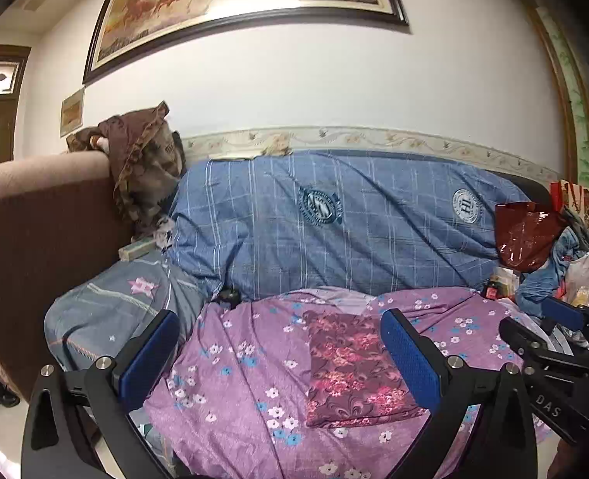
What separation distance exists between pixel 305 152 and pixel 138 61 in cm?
110.8

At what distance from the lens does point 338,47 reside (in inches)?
31.48

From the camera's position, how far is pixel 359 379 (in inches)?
13.84

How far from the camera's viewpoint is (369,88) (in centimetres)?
85.3

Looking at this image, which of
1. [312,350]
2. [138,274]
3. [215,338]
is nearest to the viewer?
[312,350]

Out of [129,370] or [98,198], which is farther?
[98,198]

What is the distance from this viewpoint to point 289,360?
0.446 metres

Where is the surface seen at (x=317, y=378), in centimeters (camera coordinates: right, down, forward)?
(4.4, 23.8, 36.1)

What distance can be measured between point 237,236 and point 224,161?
0.915ft

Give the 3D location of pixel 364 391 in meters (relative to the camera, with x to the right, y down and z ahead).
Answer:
(0.119, 0.249, 0.326)

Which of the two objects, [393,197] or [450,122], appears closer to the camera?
[393,197]

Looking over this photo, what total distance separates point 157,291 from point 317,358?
1.473 ft

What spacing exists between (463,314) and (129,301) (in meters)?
0.898

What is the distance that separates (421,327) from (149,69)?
1.593 metres

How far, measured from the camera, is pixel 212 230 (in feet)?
2.416

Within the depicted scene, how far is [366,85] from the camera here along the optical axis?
0.851m

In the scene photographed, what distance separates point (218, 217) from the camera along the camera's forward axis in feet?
2.440

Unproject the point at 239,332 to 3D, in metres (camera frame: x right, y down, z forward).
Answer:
(-0.132, 0.227, 0.538)

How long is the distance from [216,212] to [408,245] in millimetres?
619

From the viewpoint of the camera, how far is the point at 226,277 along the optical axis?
2.335ft

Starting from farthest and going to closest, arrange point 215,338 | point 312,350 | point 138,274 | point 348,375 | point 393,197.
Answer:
1. point 393,197
2. point 138,274
3. point 215,338
4. point 312,350
5. point 348,375

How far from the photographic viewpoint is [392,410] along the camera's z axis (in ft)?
0.961

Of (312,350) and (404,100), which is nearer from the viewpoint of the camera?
(312,350)
